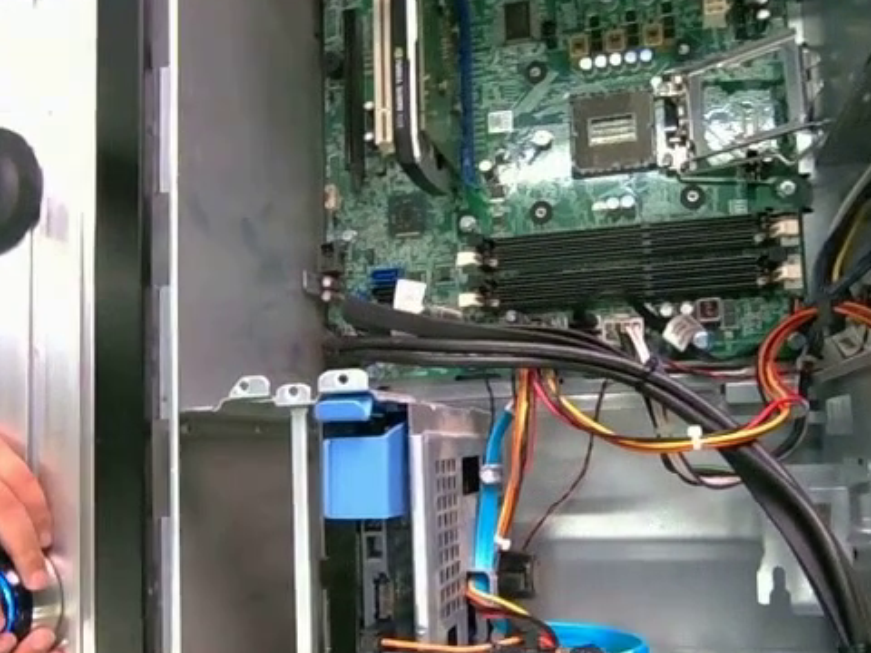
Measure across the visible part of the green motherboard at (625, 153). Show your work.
True size ≈ 24.3 cm
Edge pixels: (327, 153), (797, 153)
Size in the image = 797 - 327 = 470 px
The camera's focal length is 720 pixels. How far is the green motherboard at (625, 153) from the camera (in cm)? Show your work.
Depth = focal length · true size / size in the image = 720 · 24.3 / 470 = 37.2 cm
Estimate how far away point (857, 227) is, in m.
0.323
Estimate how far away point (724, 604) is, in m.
0.350
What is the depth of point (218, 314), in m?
0.304
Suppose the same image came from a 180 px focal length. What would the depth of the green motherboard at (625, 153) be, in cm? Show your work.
Depth = focal length · true size / size in the image = 180 · 24.3 / 470 = 9.3 cm
